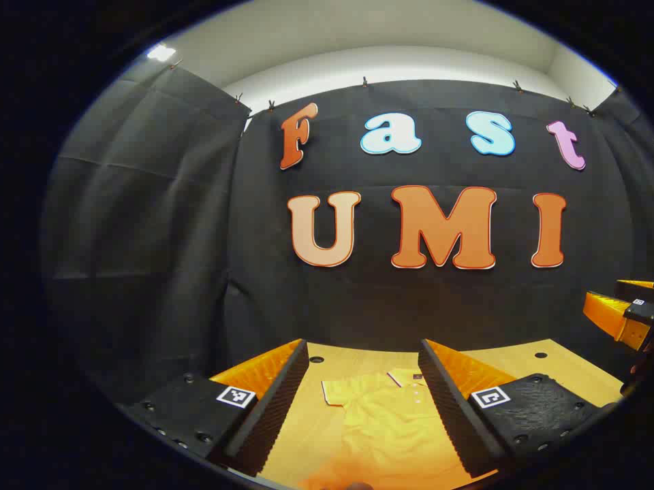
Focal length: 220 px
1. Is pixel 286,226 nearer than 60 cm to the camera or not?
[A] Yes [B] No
[B] No
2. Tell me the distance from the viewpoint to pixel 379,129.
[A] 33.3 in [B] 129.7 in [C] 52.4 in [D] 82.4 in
[A] 33.3 in
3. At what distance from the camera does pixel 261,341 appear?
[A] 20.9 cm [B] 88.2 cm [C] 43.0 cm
[B] 88.2 cm
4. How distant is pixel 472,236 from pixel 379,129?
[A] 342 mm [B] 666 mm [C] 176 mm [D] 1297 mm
[B] 666 mm
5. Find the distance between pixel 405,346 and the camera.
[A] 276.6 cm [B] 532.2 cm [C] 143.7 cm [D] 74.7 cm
[D] 74.7 cm
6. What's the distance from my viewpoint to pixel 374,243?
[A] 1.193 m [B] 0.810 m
[B] 0.810 m
